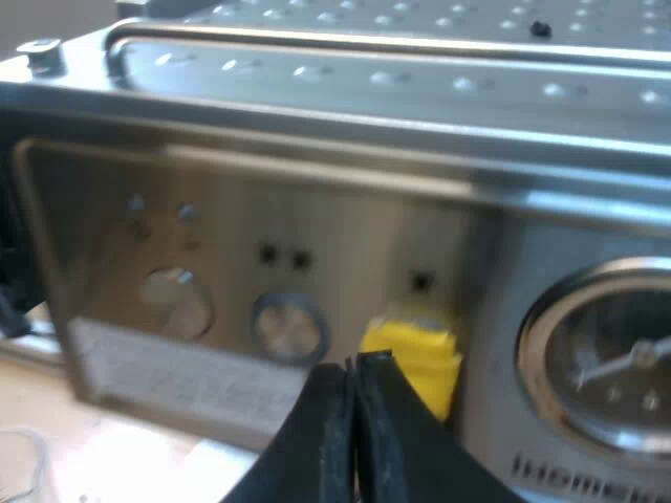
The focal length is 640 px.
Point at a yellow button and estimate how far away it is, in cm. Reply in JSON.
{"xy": [414, 351], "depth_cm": 13.4}
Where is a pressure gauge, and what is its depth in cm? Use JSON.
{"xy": [608, 362], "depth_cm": 12.7}
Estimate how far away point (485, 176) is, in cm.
11.5
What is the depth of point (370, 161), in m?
0.121
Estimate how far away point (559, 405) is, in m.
0.134
